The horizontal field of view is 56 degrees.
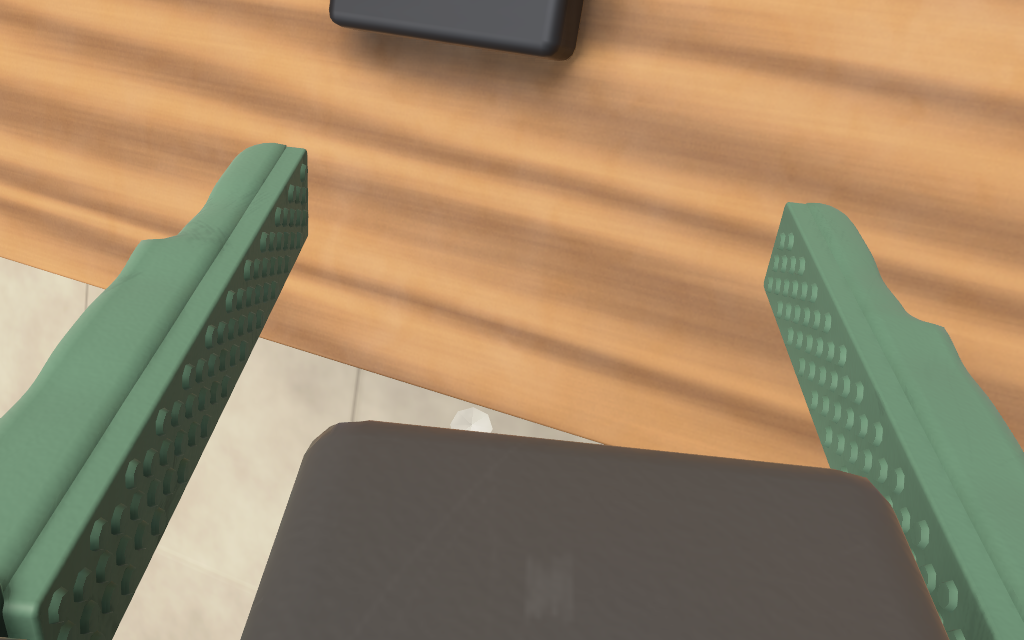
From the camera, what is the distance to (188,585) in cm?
177.9

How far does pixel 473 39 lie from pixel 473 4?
1.7 centimetres

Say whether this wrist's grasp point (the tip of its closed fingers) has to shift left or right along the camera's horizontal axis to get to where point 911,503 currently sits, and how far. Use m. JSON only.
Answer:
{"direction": "right", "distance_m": 0.038}

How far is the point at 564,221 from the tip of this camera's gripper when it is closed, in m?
0.361

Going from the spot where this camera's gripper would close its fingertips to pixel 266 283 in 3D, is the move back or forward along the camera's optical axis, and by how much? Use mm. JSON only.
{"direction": "back", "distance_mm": 25}

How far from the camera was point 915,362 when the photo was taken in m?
0.122

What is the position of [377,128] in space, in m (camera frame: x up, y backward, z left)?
(0.112, -0.566, 0.079)

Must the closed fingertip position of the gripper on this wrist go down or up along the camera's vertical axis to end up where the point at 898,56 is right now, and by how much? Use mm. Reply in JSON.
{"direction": "up", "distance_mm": 104}

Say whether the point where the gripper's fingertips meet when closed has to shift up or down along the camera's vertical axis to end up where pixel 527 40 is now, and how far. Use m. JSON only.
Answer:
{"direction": "up", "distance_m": 0.122}

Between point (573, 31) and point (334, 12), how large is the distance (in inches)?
5.29

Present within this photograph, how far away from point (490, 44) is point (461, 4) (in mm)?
25

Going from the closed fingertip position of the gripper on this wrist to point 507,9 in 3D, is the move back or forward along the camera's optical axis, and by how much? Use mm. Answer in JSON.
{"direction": "forward", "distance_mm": 316}

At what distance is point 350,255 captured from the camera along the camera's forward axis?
1.927ft

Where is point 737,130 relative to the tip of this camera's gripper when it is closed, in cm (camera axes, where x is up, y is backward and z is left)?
(7.7, -31.2, -10.7)

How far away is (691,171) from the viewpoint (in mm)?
492

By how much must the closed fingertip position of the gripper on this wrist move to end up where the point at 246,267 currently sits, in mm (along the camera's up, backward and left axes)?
(-11, 38, 41)

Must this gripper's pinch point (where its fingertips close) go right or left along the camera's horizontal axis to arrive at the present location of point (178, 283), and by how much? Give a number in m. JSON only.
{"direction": "left", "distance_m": 0.047}

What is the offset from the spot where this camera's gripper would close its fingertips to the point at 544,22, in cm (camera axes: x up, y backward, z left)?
(13.0, -30.9, -1.1)

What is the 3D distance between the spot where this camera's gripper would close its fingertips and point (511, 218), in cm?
37.3

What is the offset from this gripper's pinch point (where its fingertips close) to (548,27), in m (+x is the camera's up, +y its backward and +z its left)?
(0.127, -0.310, -0.013)
